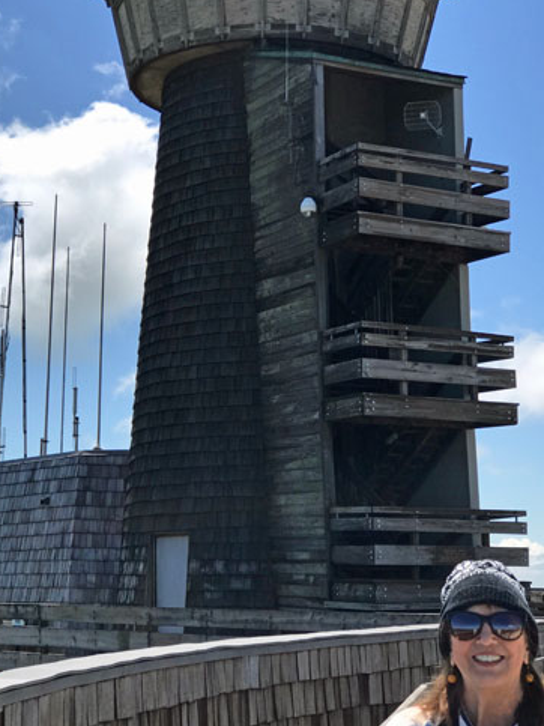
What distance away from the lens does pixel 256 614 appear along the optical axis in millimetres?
18570

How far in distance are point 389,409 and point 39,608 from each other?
7390mm

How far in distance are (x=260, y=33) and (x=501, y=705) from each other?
23949mm

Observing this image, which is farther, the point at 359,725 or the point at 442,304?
the point at 442,304

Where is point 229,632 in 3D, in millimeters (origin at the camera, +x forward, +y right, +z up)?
(20094, -708, -4442)

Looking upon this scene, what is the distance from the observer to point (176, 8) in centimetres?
2706

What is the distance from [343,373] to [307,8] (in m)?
8.67

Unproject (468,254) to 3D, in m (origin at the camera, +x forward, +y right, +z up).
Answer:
(25.32, 4.10, 2.26)

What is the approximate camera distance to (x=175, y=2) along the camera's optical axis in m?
27.1

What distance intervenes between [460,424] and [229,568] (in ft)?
18.1

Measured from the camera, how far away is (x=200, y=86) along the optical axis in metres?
27.3

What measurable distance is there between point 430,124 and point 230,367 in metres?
7.17

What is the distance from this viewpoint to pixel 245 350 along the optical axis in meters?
25.2

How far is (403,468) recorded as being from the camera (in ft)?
85.2

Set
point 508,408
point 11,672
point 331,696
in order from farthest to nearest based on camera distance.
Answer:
point 508,408 > point 331,696 > point 11,672

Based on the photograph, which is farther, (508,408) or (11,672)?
(508,408)

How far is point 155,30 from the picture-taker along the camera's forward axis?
2764 centimetres

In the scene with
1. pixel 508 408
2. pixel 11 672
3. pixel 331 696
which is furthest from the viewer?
pixel 508 408

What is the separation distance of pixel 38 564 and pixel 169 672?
2430 cm

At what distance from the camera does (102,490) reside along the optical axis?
1263 inches

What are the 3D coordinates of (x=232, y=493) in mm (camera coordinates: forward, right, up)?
(24571, -807, -2646)

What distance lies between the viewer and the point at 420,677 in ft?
40.3

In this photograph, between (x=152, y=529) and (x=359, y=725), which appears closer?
(x=359, y=725)
